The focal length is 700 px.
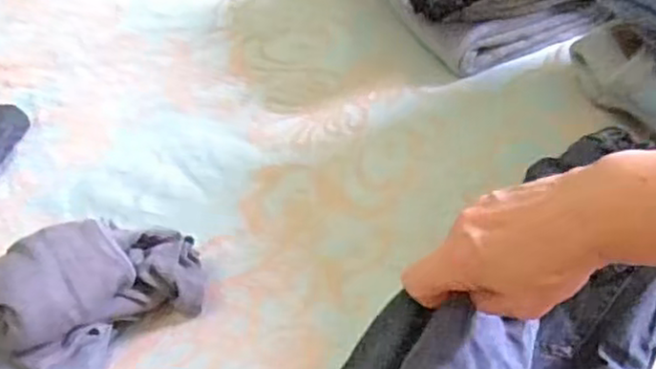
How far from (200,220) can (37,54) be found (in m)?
0.453

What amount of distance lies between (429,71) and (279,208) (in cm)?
25.4

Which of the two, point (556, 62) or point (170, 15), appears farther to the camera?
point (170, 15)

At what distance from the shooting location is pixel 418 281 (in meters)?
0.442

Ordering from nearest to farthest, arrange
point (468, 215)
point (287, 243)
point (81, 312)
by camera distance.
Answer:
point (468, 215) < point (81, 312) < point (287, 243)

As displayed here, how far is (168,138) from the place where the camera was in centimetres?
86.6

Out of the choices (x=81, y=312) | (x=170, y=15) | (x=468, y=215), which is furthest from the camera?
(x=170, y=15)

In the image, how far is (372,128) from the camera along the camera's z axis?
80.1 centimetres

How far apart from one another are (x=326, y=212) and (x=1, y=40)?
0.641 meters

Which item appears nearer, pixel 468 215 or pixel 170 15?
pixel 468 215

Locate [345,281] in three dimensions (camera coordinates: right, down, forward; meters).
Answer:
(0.019, 0.093, 0.675)

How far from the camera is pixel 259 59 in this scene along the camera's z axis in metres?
0.933

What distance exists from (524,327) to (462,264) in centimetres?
10.2

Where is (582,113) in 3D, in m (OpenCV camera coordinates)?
(0.278, -0.077, 0.737)

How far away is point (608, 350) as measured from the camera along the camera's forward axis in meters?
0.522

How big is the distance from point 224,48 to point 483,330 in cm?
63.0

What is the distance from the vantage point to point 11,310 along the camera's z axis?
61.6 cm

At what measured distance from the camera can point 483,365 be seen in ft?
1.470

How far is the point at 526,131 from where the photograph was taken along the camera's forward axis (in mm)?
749

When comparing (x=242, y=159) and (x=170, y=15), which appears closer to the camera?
(x=242, y=159)

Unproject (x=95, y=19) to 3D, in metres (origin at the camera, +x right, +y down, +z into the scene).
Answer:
(-0.328, -0.237, 1.091)

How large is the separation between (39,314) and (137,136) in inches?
12.55

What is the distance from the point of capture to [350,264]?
0.687m
